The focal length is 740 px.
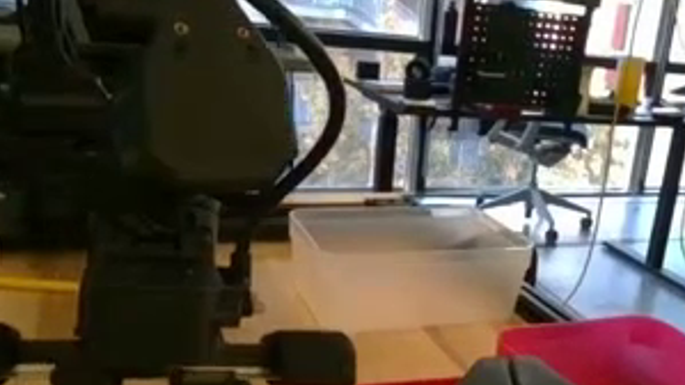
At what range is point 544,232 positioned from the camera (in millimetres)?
3652

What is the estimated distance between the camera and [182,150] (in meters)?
0.277

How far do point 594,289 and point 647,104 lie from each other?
2.592ft

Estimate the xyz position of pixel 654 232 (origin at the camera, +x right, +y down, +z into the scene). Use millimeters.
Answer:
(1443, 182, 3284)

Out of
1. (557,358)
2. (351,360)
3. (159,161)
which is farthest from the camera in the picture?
(557,358)

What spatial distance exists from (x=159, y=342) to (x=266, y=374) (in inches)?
2.79

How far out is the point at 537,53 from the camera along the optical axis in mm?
2480

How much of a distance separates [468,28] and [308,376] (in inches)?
85.81

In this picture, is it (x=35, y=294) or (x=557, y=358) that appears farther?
(x=35, y=294)

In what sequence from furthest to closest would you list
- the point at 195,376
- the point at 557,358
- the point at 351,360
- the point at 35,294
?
1. the point at 35,294
2. the point at 557,358
3. the point at 351,360
4. the point at 195,376

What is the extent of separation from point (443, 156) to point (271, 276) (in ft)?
10.644

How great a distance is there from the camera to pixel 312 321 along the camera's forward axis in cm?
58.7

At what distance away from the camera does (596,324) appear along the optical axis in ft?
1.528

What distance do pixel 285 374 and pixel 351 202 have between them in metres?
0.528

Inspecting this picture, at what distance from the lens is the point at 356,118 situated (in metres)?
3.596

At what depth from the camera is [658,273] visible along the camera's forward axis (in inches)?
124.92

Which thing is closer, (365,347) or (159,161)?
(159,161)

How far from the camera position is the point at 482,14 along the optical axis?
2.417 metres

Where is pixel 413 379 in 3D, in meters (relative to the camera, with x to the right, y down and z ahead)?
(0.049, 0.128, 0.498)

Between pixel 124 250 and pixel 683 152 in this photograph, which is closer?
pixel 124 250

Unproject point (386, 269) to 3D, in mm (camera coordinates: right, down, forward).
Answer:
(34, 59, 563)

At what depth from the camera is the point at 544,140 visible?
3.634 meters

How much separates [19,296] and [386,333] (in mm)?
282
